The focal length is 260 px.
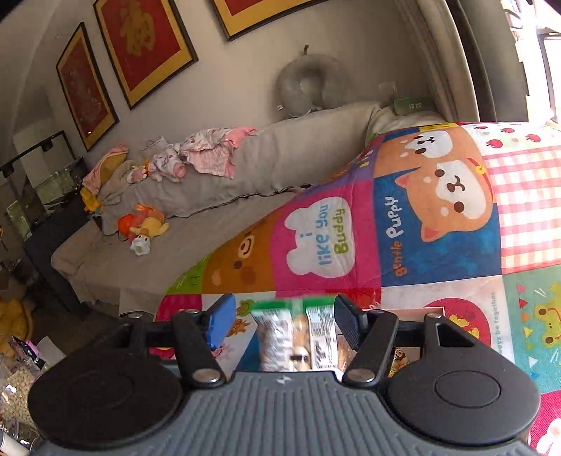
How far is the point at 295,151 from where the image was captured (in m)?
1.021

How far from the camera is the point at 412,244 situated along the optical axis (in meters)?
0.361

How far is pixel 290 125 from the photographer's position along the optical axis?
1031 mm

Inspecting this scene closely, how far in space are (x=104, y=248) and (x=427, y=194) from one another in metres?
1.976

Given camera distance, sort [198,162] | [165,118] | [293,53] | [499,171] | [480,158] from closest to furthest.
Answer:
[499,171], [480,158], [293,53], [198,162], [165,118]

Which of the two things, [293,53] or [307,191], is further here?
[293,53]

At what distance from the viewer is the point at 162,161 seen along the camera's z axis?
1.281 m

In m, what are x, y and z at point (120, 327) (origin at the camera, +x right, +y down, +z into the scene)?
(-0.057, 0.032, 0.075)

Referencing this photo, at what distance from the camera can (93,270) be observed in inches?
52.80

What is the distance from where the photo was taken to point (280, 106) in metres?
1.086

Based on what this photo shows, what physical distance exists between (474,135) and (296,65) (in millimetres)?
887

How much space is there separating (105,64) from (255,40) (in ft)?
4.174

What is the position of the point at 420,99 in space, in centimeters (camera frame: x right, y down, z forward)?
(49.0, -49.4, 74.8)

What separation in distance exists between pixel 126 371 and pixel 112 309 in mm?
1694

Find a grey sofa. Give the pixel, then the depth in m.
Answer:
(210, 196), 1.310 m

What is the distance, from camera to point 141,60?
119.4 centimetres

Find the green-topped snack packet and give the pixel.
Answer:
[295, 337]

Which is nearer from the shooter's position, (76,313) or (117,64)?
(117,64)

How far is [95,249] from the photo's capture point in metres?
1.655
